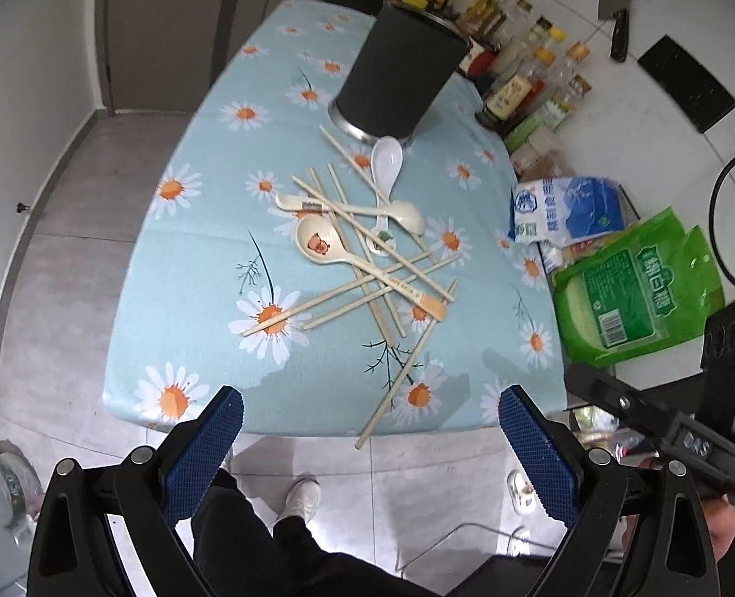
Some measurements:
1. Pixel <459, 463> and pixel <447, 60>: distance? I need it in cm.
They're about 139.2cm apart.
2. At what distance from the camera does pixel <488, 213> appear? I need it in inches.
15.5in or so.
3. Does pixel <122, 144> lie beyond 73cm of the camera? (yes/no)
yes
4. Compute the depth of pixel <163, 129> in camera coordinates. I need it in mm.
1230mm.
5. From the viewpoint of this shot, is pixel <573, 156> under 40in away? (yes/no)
yes
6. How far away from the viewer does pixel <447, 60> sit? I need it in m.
Its depth is about 0.253m.
